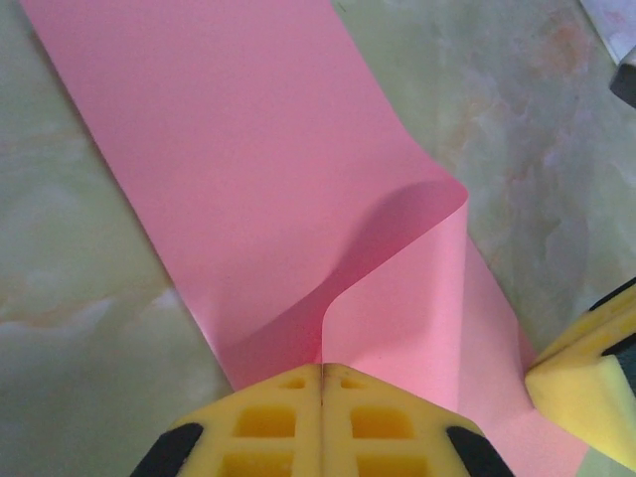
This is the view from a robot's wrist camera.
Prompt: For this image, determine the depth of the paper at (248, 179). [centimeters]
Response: Looks like 11.1 centimeters.

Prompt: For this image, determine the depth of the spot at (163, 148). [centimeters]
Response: Looks like 10.2 centimeters.

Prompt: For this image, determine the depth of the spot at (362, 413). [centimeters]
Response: Looks like 7.1 centimeters.

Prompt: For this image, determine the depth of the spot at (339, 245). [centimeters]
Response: Looks like 11.8 centimeters.

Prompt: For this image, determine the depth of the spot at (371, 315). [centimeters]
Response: Looks like 11.3 centimeters.

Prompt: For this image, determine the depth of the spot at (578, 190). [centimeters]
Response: Looks like 19.1 centimeters.

